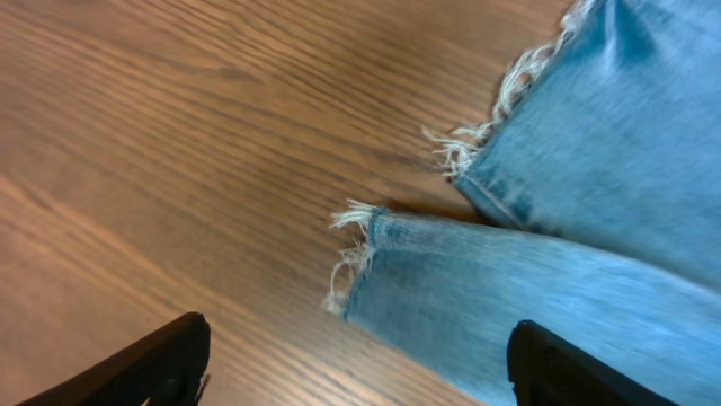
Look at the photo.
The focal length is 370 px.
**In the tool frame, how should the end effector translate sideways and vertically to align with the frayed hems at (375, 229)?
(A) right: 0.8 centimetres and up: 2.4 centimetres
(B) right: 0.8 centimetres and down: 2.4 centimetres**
(B)

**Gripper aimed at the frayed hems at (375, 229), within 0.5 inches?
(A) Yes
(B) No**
(B)

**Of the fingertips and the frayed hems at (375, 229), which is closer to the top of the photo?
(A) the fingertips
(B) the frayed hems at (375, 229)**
(B)

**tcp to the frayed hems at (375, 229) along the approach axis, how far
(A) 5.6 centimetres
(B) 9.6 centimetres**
(B)

